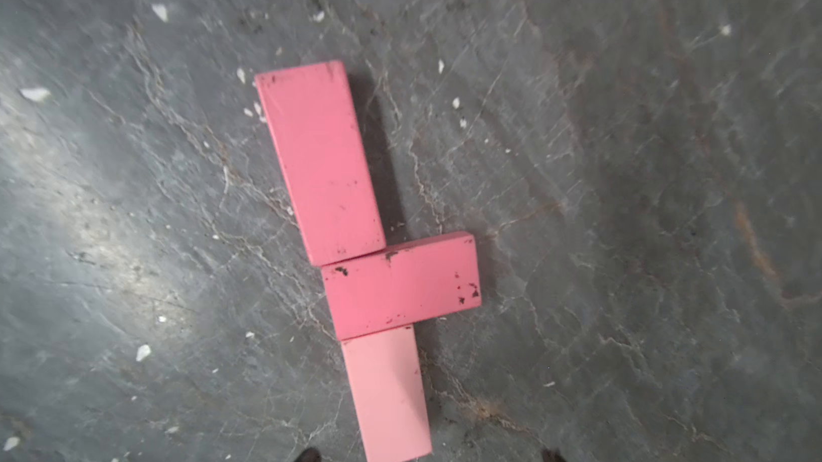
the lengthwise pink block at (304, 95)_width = 0.027 m
